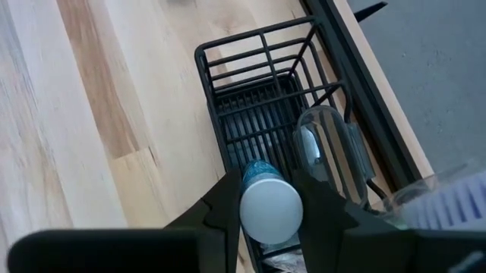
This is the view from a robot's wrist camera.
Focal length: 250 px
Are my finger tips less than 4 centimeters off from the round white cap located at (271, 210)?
Yes
